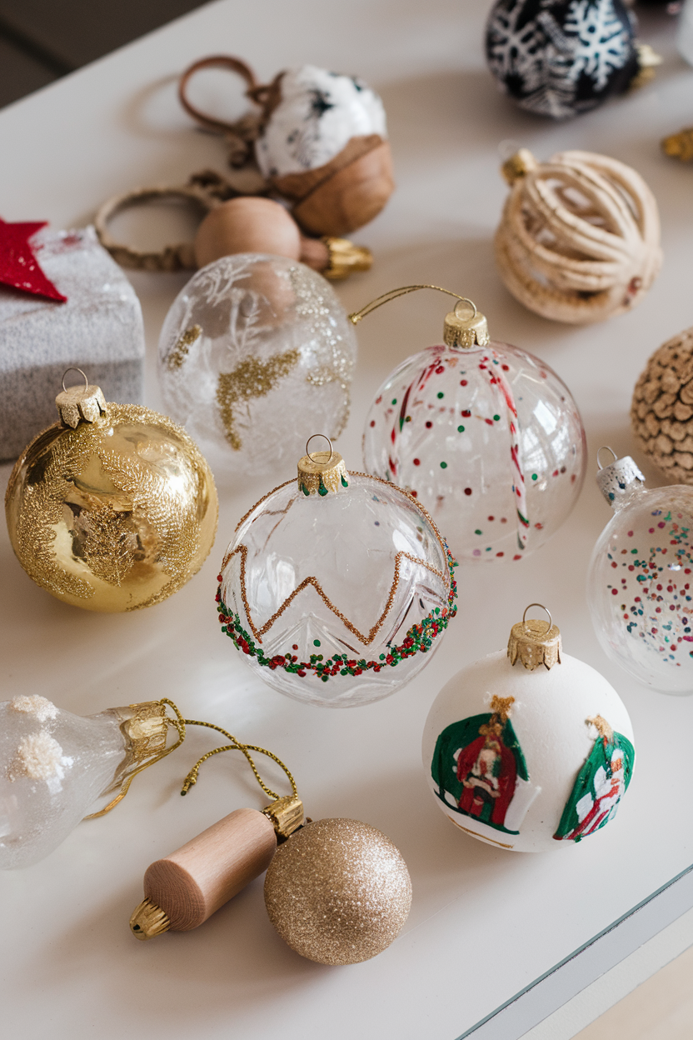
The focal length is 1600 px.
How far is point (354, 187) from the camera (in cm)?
72.4
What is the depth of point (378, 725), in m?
0.560
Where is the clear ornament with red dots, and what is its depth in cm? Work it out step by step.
Pixel: (479, 440)
Opposite edges: (390, 294), (541, 544)
Span in pixels = sqrt((541 - 390)**2 + (544 - 294)**2) = 292 px
Actual span ~ 10.5 cm
Depth = focal length * actual span / span in pixels = 1600 * 10.5 / 292 = 57.5 cm
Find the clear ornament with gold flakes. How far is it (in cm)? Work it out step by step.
Pixel: (336, 587)
Opposite edges: (330, 447), (342, 705)
Span in pixels = sqrt((342 - 330)**2 + (705 - 447)**2) = 258 px
Actual span ~ 8.5 cm
Depth = focal length * actual span / span in pixels = 1600 * 8.5 / 258 = 52.7 cm
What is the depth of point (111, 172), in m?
0.808
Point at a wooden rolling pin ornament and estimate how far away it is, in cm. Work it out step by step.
Pixel: (215, 856)
Opposite edges: (142, 939), (288, 771)
Span in pixels = sqrt((288 - 142)**2 + (939 - 771)**2) = 223 px
Actual span ~ 6.9 cm
Depth = focal length * actual span / span in pixels = 1600 * 6.9 / 223 = 49.5 cm
